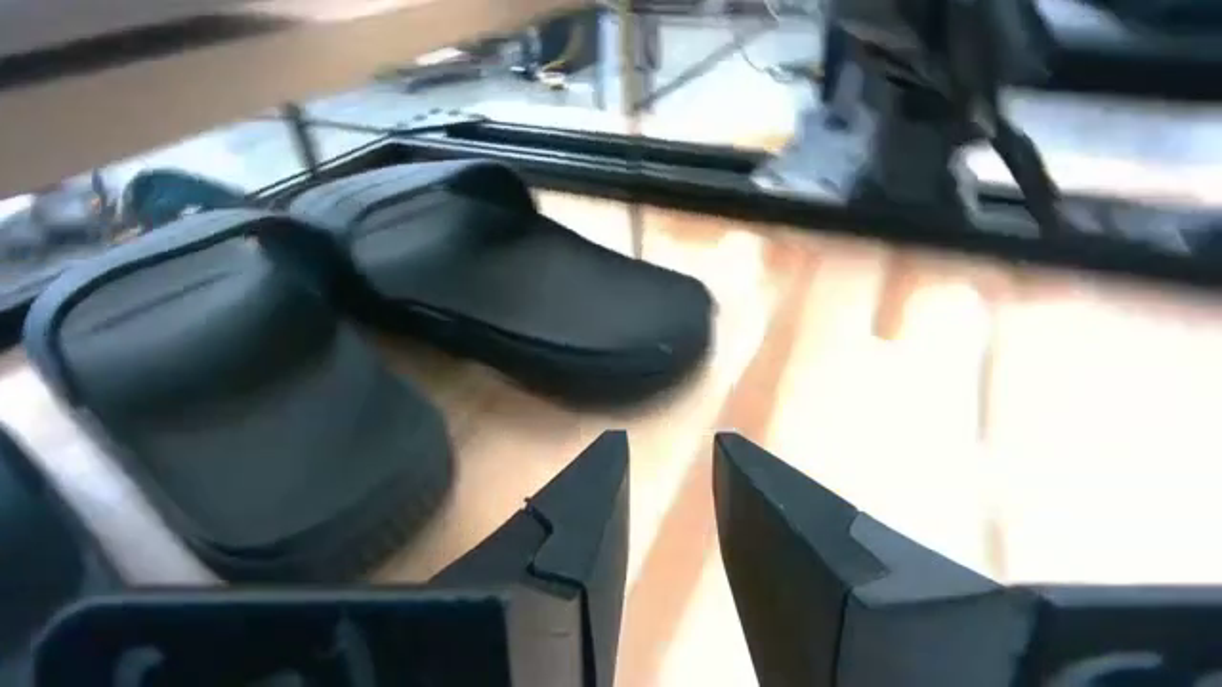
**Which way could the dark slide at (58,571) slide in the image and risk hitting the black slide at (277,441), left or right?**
right

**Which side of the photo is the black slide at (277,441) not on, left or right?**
right

